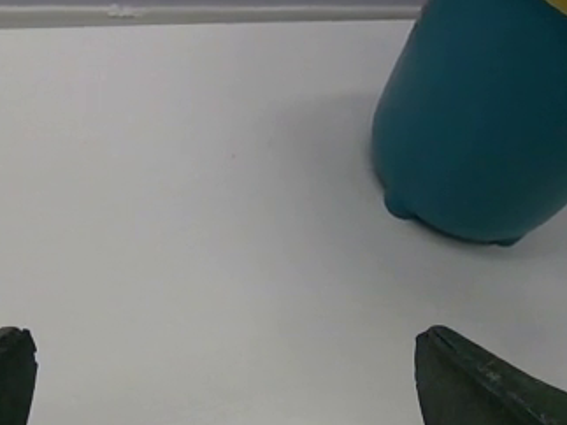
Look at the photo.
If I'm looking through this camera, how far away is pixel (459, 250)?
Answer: Looking through the camera, pixel (459, 250) is about 66.6 centimetres away.
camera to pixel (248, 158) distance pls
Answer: Pixel (248, 158) has a depth from the camera of 65.0 centimetres.
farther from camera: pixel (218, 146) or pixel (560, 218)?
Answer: Depth comparison of pixel (218, 146) and pixel (560, 218): the farther is pixel (560, 218).
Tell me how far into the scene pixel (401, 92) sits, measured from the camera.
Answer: The depth of pixel (401, 92) is 62.7 centimetres.
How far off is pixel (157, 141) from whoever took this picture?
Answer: In this image, the depth of pixel (157, 141) is roughly 62.6 centimetres.
